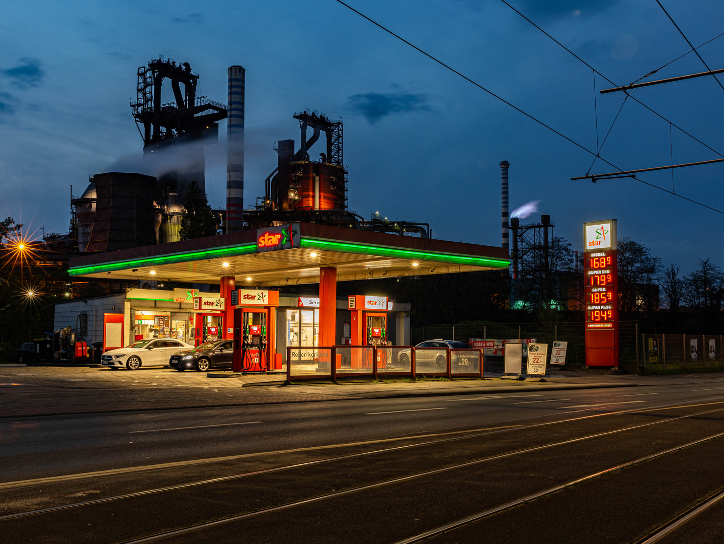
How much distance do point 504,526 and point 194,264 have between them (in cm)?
2685

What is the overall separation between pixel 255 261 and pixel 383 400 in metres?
12.9

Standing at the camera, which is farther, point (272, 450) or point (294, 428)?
point (294, 428)

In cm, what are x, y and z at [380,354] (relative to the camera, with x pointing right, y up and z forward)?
(72, -327, 2511)

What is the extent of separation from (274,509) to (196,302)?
2754cm

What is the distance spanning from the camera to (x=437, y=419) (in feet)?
45.0

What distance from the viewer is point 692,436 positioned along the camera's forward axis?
11477mm

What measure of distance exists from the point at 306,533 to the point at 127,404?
1212cm

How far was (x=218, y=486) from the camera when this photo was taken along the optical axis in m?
7.15

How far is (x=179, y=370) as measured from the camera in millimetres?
29734

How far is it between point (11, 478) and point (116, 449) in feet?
7.15

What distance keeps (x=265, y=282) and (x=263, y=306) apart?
16.1 meters

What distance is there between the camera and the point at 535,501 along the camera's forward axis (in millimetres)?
6645

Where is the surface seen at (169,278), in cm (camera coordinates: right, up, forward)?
(-1218, -43, 3994)

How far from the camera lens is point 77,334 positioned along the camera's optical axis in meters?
37.8

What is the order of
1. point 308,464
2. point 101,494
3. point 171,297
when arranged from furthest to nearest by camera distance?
point 171,297, point 308,464, point 101,494

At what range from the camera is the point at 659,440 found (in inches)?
429

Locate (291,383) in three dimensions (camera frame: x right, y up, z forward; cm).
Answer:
(-256, -403, 2297)

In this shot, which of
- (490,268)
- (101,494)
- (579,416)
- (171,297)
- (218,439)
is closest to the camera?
(101,494)

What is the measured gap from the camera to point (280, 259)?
95.0 feet

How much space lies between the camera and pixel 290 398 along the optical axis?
1847 centimetres

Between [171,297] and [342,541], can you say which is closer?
[342,541]
